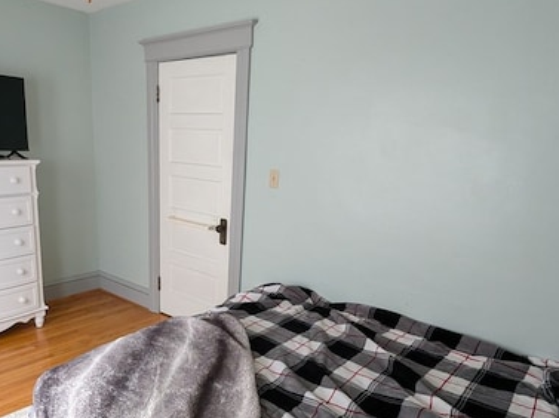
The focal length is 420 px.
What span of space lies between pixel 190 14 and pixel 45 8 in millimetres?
1308

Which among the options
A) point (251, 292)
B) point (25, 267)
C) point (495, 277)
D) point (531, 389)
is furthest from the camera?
point (25, 267)

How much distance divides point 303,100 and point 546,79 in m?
1.11

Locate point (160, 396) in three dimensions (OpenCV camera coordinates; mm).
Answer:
(-387, 609, 1264)

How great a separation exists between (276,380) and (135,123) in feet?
8.37

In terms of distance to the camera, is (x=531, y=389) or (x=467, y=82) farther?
(x=467, y=82)

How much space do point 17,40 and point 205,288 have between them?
2.35m

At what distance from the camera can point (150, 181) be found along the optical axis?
3.28m

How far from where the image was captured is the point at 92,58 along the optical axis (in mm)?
3647

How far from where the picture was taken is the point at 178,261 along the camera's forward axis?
3.22m

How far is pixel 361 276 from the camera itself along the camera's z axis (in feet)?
7.73

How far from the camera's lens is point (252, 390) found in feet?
4.53

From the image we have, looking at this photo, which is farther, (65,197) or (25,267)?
(65,197)

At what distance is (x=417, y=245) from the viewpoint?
218 cm

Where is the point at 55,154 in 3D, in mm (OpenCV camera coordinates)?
(-1916, -451, 3454)

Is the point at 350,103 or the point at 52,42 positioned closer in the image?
the point at 350,103

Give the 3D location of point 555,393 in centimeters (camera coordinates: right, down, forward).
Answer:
(100, 68, 158)

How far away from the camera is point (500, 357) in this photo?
6.20 ft

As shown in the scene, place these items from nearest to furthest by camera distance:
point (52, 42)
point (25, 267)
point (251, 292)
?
point (251, 292), point (25, 267), point (52, 42)

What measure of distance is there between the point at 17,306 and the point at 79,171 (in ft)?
4.43

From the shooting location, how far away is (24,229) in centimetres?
280

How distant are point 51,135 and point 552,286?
354 cm

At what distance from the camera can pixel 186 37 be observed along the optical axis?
2.93 meters
